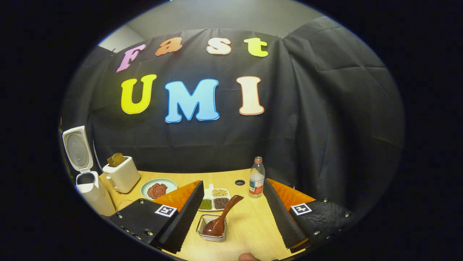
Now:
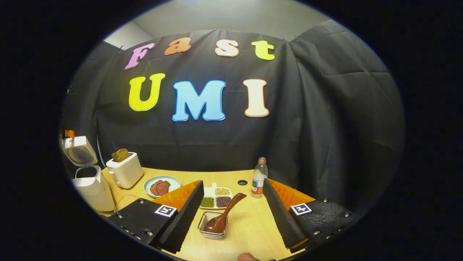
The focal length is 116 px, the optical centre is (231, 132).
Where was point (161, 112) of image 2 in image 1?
[153, 114]
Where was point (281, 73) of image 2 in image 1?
[275, 69]
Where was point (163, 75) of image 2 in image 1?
[155, 76]
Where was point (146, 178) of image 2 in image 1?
[143, 181]
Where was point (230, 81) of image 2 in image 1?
[223, 79]
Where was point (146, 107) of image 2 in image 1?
[139, 109]
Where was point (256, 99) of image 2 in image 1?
[250, 97]
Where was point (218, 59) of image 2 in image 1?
[210, 57]
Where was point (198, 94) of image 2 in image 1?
[190, 94]
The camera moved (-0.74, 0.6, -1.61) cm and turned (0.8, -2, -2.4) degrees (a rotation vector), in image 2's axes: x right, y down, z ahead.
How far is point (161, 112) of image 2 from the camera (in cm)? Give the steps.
Same point in image 1: (153, 114)
Lens distortion: too large to triangulate
Estimated depth ≈ 69.0 cm
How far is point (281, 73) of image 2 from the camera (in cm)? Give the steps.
Same point in image 1: (275, 69)
Lens distortion: too large to triangulate
Estimated depth ≈ 74.5 cm
